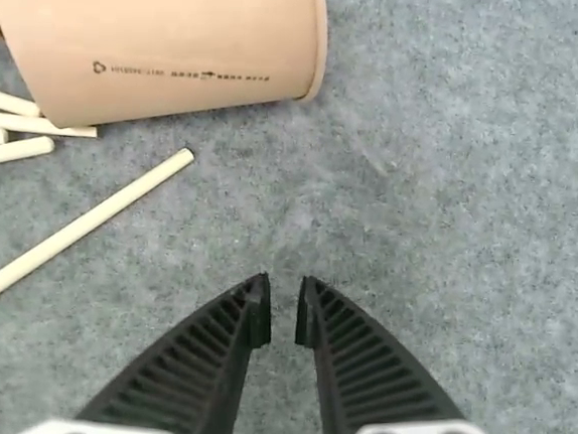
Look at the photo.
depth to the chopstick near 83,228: 16 cm
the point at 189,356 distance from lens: 10 cm
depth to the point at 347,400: 9 cm
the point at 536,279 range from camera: 20 cm
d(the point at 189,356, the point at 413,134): 15 cm
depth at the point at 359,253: 18 cm
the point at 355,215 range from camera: 18 cm
